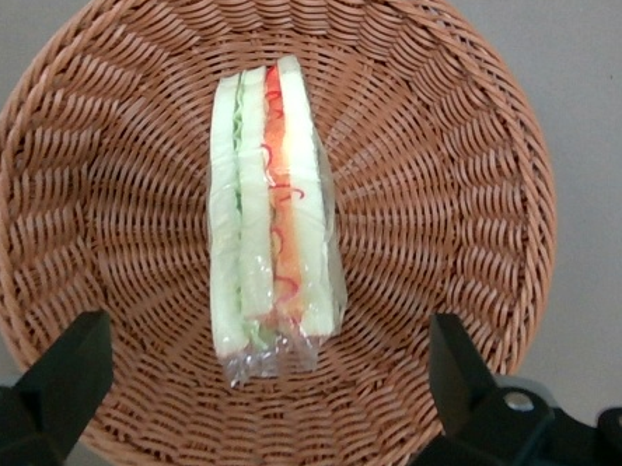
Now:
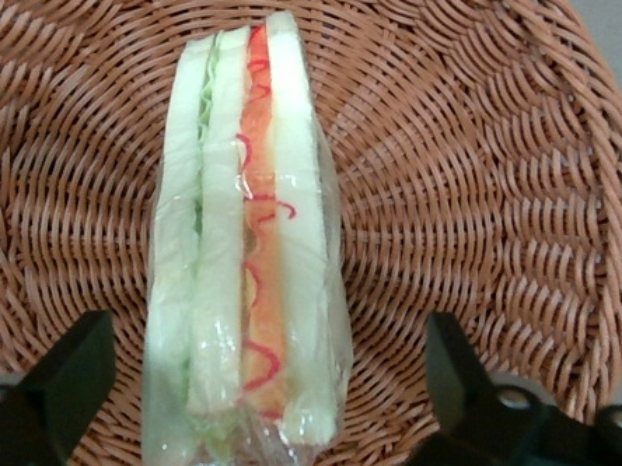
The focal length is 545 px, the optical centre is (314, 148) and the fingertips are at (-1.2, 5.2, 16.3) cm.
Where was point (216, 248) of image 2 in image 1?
[252, 218]
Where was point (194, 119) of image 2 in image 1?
[230, 135]
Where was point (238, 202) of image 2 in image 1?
[265, 188]
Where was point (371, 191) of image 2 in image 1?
[358, 184]
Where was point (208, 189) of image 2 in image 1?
[244, 181]
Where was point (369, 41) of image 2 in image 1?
[353, 73]
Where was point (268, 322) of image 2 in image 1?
[290, 262]
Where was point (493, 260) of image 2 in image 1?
[453, 236]
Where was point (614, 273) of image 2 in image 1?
[533, 237]
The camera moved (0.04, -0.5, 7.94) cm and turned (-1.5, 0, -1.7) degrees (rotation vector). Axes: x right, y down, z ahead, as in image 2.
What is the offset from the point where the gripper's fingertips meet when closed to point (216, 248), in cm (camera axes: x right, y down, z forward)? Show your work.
In image 1: (252, 218)
Lens distortion: small
Without the rotation = (252, 218) rotated by (1.5, 0, 1.7) degrees = (250, 202)
Shift in y = 202 − 248 = -46 px
Pixels from centre = 202 − 148 = 54 px
Depth = (focal length × move down − pixels from centre × move ahead) / shift = (545 × (-0.5) − 54 × 7.94) / (-46) = (-272.5 − 428.76) / (-46) = -701.26 / (-46) = 15.2 cm
Right of the camera = (x − centre x) × depth / focal length = (216 − 314) × 15.2 / 545 = -2.7 cm
Down from the camera = (y − centre y) × depth / focal length = (248 − 148) × 15.2 / 545 = 2.8 cm
From the fingertips = (right, down, depth) − fingertips = (-2.7, 2.8, 15.2) − (-1.2, 5.2, 16.3) = (-1.5, -2.4, -1.1) cm
Between the fingers? no
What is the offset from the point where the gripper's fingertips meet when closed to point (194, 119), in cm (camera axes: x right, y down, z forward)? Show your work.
In image 1: (230, 135)
Lens distortion: small
Without the rotation = (230, 135) rotated by (1.5, 0, 1.7) degrees = (231, 118)
Shift in x = 231 − 194 = 37 px
Pixels from centre = 231 − 314 = -83 px
Depth = (focal length × move right − pixels from centre × move ahead) / shift = (545 × 0.04 − (-83) × 7.94) / 37 = (21.8 − (-659.02)) / 37 = 680.82 / 37 = 18.4 cm
Right of the camera = (x − centre x) × depth / focal length = (194 − 314) × 18.4 / 545 = -4.1 cm
Down from the camera = (y − centre y) × depth / focal length = (119 − 148) × 18.4 / 545 = -1.0 cm
From the fingertips = (right, down, depth) − fingertips = (-4.1, -1.0, 18.4) − (-1.2, 5.2, 16.3) = (-2.9, -6.2, 2.1) cm
Between the fingers? no
